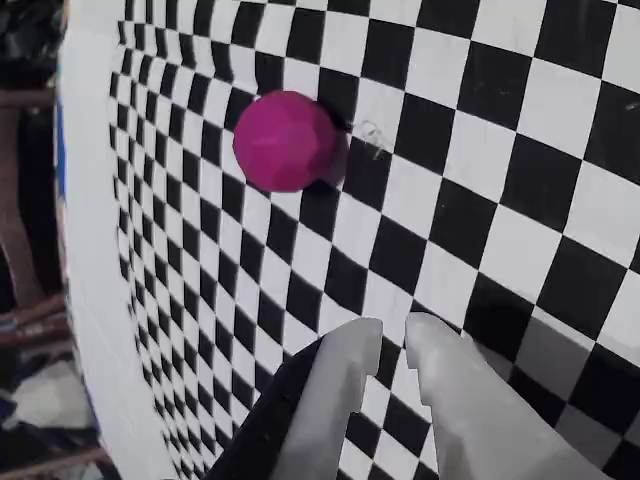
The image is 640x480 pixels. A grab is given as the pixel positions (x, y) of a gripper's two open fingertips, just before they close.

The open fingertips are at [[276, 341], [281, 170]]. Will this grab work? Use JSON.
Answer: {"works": false, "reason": "finger_hits_object"}

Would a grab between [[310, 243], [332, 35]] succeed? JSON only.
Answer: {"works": true}

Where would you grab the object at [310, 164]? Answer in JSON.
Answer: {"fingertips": [[304, 60], [317, 221]]}

